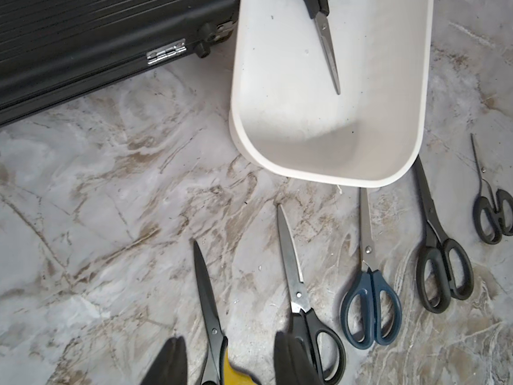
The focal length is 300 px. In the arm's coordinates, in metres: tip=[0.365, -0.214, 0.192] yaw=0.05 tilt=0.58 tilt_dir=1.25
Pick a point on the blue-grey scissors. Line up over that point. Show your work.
Blue-grey scissors: at (370, 285)
Going straight down, the gripper lands at: (187, 252)
Offset right in the picture ≈ 0.176 m
Offset up in the picture ≈ -0.035 m
Picture right, in the arm's axes = (cos(yaw), sin(yaw)) = (cos(0.05), sin(0.05)) = (0.999, 0.050)
Picture up, in the arm's axes = (-sin(yaw), cos(yaw)) = (-0.050, 0.999)
Move = offset right × picture right + offset up × picture up = 0.176 × (0.999, 0.050) + (-0.035) × (-0.050, 0.999) = (0.178, -0.026) m
Target = tip + move = (0.365, -0.214) + (0.178, -0.026) = (0.543, -0.240) m
Distance to move = √(0.178² + (-0.026)²) = 0.180 m
Already lined up (within 0.02 m)? 0.180 ≥ 0.02, so no
